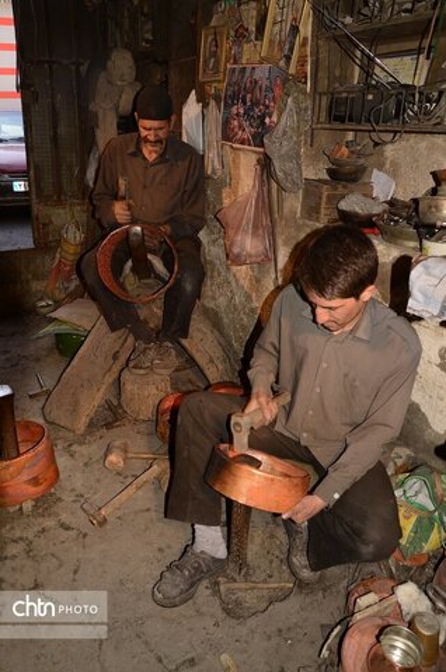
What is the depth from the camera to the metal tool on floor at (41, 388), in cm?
497.3
